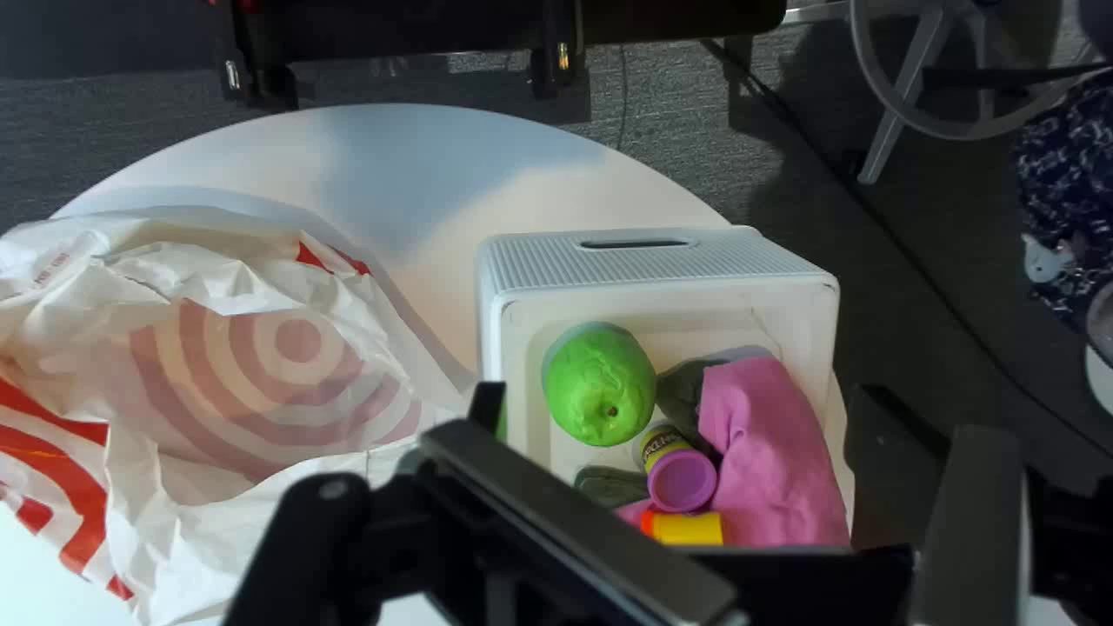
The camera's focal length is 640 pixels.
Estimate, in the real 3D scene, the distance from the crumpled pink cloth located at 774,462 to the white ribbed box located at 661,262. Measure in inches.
Roughly 6.7 inches
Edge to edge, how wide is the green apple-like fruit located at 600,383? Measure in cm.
Roughly 8.0 centimeters
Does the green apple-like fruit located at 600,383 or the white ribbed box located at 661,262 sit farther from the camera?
The white ribbed box
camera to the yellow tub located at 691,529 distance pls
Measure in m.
Roughly 0.455 meters
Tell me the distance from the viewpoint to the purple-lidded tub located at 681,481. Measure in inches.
Roughly 18.2 inches
